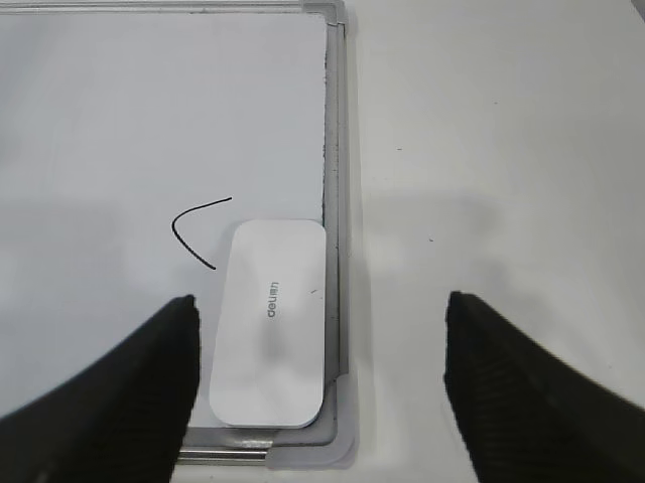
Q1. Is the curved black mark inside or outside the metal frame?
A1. inside

Q2. Tell me the sideways offset of the eraser at (269,321) relative to the end effector. Roughly is fine. Reply in plain English.
A2. Compared with the fingertips, the eraser at (269,321) sits off to the side by 1 inch to the left.

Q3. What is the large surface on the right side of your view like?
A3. plain, pale and flat

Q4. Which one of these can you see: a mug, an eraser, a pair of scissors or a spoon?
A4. eraser

